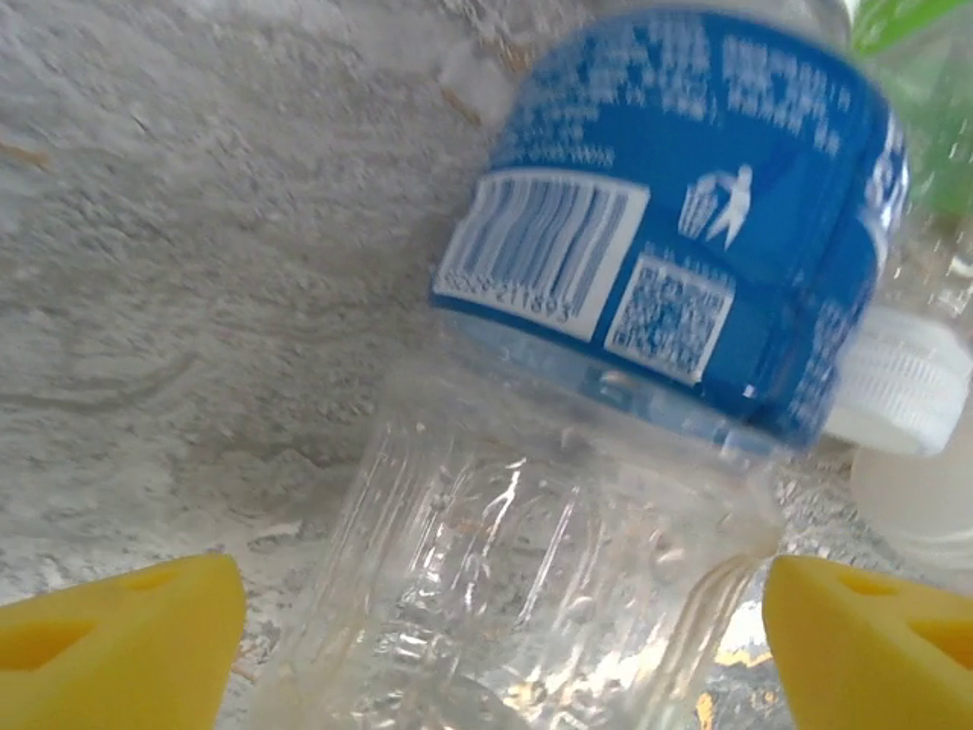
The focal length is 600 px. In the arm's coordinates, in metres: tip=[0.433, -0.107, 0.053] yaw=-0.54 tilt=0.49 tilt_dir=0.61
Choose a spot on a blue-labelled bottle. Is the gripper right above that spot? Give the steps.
Blue-labelled bottle: pixel (654, 282)
Where the gripper would land: (466, 529)
Offset right in the image ≈ 0.011 m
Offset up in the image ≈ 0.044 m
Image right, in the arm's axes = (cos(yaw), sin(yaw)) = (cos(-0.54), sin(-0.54)) = (0.858, -0.514)
Image up, in the arm's axes = (-sin(yaw), cos(yaw)) = (0.514, 0.858)
Move = offset right × image right + offset up × image up = 0.011 × (0.858, -0.514) + 0.044 × (0.514, 0.858) = (0.032, 0.032) m
New position = tip + move = (0.433, -0.107) + (0.032, 0.032) = (0.465, -0.075) m
Length of the move = √(0.032² + 0.032²) = 0.045 m
Lined up (within 0.02 m)? 0.045 ≥ 0.02, so no
